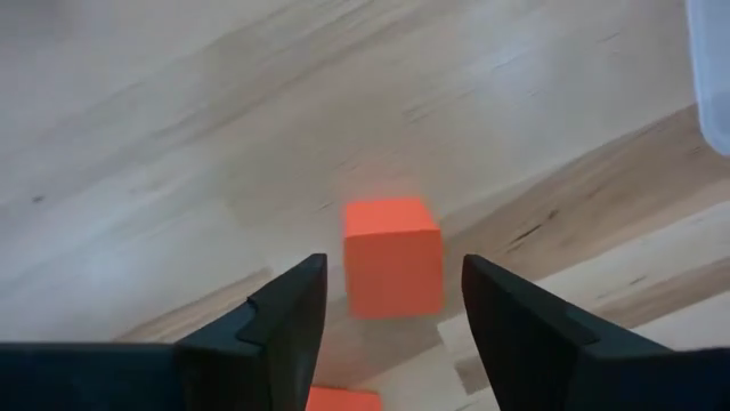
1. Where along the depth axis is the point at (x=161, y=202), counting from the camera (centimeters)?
13.2 centimeters.
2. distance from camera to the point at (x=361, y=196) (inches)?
5.3 inches.
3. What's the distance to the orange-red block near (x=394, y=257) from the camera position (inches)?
4.4 inches.
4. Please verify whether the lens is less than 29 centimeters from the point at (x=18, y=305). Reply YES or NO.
YES.
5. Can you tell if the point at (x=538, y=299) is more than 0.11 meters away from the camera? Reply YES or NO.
NO.
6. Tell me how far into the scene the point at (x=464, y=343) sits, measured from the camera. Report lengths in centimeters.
16.2 centimeters.
